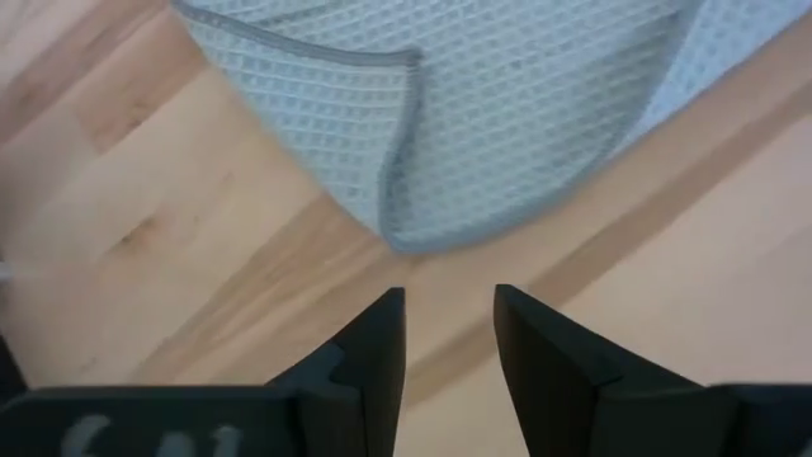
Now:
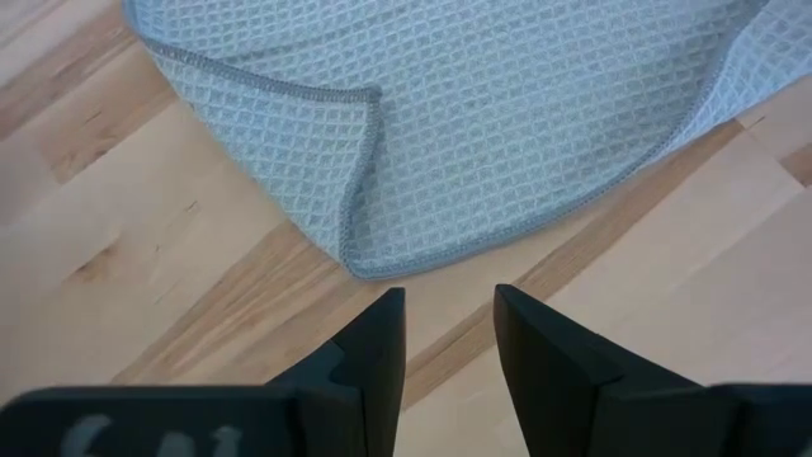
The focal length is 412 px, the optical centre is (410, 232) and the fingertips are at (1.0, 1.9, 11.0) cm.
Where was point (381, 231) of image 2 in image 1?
[422, 203]
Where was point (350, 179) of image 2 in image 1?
[389, 149]
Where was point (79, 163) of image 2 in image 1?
[116, 134]
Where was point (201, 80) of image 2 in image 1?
[233, 45]
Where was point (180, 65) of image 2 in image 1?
[211, 29]
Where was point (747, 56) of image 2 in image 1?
out of view
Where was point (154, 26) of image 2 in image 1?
out of view
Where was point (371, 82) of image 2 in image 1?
[411, 43]
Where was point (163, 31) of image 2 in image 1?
out of view
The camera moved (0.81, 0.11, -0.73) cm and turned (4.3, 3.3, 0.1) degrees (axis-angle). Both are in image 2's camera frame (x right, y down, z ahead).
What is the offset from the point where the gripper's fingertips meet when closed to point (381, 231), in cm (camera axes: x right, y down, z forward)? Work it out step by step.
In image 1: (422, 203)
Lens distortion: small
Without the rotation = (422, 203) rotated by (-4.3, -3.3, -0.1) degrees = (398, 234)
Parallax in x = 398 − 381 = 17 px
Pixels from centre = 398 − 410 = -12 px
Depth = (focal length × move right − pixels from centre × move ahead) / parallax = (412 × 0.81 − (-12) × (-0.73)) / 17 = (333.72 − 8.76) / 17 = 324.96 / 17 = 19.1 cm
Right of the camera = (x − centre x) × depth / focal length = (381 − 410) × 19.1 / 412 = -1.3 cm
Down from the camera = (y − centre y) × depth / focal length = (231 − 232) × 19.1 / 412 = 0.0 cm
Offset = (right, down, depth) − fingertips = (-1.3, 0.0, 19.1) − (1.0, 1.9, 11.0) = (-2.3, -1.9, 8.1) cm
Between the fingers? no
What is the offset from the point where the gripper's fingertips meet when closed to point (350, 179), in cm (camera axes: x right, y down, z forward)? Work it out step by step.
In image 1: (389, 149)
Lens distortion: small
Without the rotation = (389, 149) rotated by (-4.3, -3.3, -0.1) degrees = (365, 181)
Parallax in x = 365 − 350 = 15 px
Pixels from centre = 365 − 410 = -45 px
Depth = (focal length × move right − pixels from centre × move ahead) / parallax = (412 × 0.81 − (-45) × (-0.73)) / 15 = (333.72 − 32.85) / 15 = 300.87 / 15 = 20.1 cm
Right of the camera = (x − centre x) × depth / focal length = (350 − 410) × 20.1 / 412 = -2.9 cm
Down from the camera = (y − centre y) × depth / focal length = (179 − 232) × 20.1 / 412 = -2.6 cm
Offset = (right, down, depth) − fingertips = (-2.9, -2.6, 20.1) − (1.0, 1.9, 11.0) = (-3.9, -4.5, 9.1) cm
Between the fingers? no
